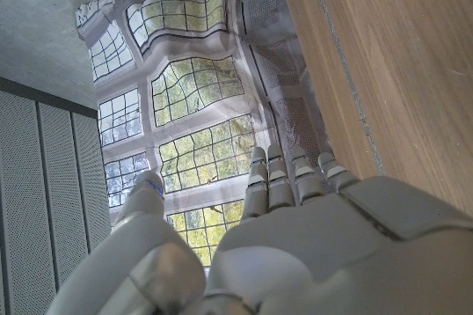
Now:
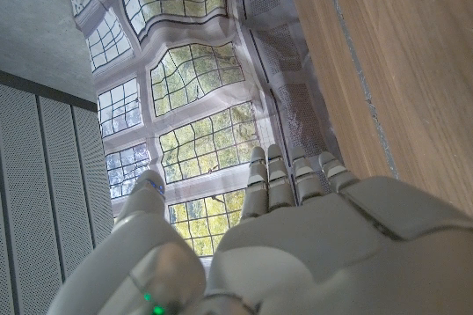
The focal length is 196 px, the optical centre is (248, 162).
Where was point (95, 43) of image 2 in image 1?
[97, 53]
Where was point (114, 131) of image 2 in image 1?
[114, 140]
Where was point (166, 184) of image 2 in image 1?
[165, 193]
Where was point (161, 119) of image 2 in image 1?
[161, 129]
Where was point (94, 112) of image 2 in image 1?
[94, 119]
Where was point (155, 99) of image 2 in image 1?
[155, 110]
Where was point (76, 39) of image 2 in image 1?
[78, 48]
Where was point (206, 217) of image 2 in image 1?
[204, 228]
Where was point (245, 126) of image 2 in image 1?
[244, 138]
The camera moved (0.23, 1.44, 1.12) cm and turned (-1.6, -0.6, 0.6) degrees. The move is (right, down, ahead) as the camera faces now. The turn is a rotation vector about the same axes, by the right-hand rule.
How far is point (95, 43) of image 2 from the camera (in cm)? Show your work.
Match in image 1: (97, 53)
Lens distortion: small, but non-square pixels can throw off triangulation
Depth ~ 81.6 cm
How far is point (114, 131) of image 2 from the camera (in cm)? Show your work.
Match in image 1: (114, 140)
Lens distortion: small
Without the rotation = (114, 140) rotated by (1.6, 0.6, -0.6) degrees = (116, 136)
Parallax in y = 136 - 131 = 5 px, too small to triangulate
Depth ~ 74.5 cm
